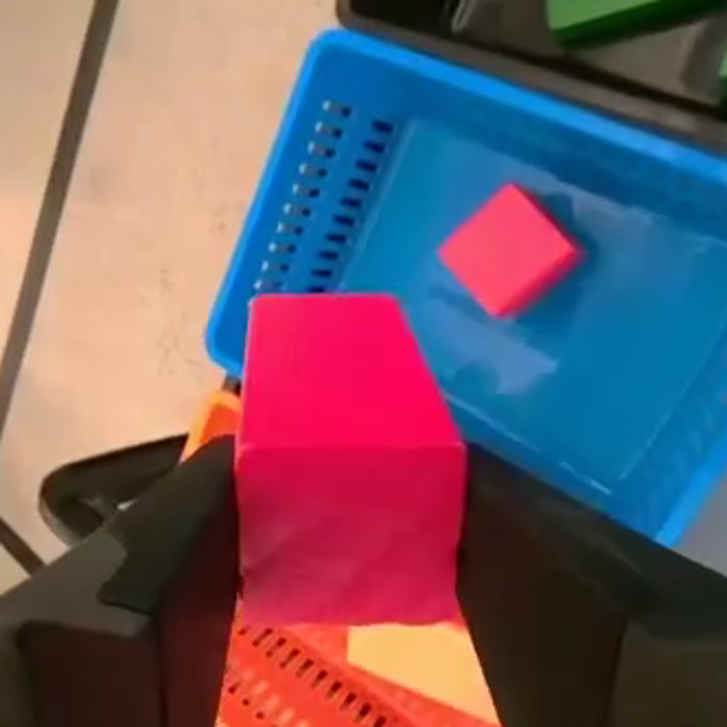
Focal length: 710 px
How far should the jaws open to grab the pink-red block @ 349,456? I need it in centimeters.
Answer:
2.9 cm
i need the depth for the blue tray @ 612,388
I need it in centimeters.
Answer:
22.4 cm
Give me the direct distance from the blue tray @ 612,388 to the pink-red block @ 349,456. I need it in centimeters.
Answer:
16.6 cm
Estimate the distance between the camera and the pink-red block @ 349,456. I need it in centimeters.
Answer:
8.8 cm
